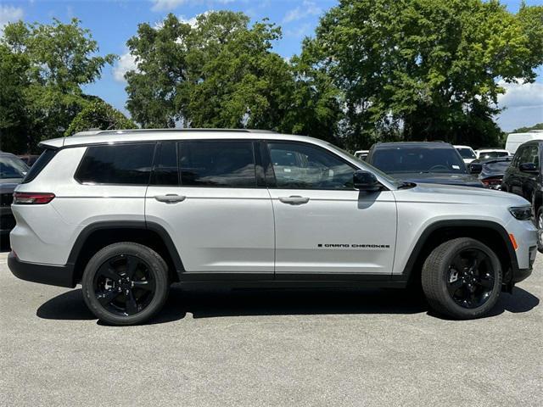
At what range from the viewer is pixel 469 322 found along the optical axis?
5.34 meters

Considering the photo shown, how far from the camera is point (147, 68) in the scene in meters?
59.0

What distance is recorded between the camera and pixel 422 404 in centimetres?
363

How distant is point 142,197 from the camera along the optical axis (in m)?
5.22

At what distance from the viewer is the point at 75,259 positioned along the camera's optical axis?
524 cm

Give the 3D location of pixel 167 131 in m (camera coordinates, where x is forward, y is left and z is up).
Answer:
(5.58, 1.02, 0.70)

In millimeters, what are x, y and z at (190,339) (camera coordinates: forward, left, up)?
(4938, 705, -1184)

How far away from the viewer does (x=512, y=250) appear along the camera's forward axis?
5.40 m

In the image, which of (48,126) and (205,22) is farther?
(205,22)

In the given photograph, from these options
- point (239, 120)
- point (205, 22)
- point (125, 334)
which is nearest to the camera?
point (125, 334)

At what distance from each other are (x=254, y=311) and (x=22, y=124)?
159ft

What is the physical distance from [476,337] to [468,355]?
0.48 metres

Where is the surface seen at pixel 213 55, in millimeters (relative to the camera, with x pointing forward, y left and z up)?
(53281, 5454, 13895)

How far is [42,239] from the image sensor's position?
5219mm

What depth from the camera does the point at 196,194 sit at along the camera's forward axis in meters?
5.24

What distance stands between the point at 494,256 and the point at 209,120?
45230mm

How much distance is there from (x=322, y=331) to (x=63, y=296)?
3204 mm

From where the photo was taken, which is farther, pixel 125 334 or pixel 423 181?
pixel 423 181

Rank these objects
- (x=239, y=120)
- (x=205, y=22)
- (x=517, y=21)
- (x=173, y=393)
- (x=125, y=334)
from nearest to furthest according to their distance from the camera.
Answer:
1. (x=173, y=393)
2. (x=125, y=334)
3. (x=517, y=21)
4. (x=239, y=120)
5. (x=205, y=22)

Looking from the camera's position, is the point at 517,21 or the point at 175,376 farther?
the point at 517,21

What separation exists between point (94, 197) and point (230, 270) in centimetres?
141

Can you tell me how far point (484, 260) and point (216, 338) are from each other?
8.64ft

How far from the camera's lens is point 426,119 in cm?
3894
